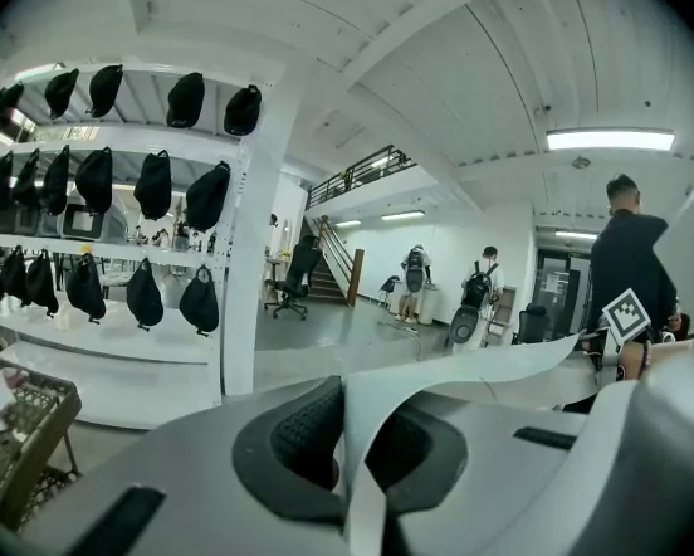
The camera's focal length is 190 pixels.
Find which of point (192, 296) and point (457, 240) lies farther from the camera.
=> Point (457, 240)
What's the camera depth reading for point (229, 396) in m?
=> 1.11 meters
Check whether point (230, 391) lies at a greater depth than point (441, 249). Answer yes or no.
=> No
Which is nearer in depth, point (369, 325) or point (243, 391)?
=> Point (243, 391)
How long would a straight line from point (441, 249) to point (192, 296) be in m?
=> 4.09 meters
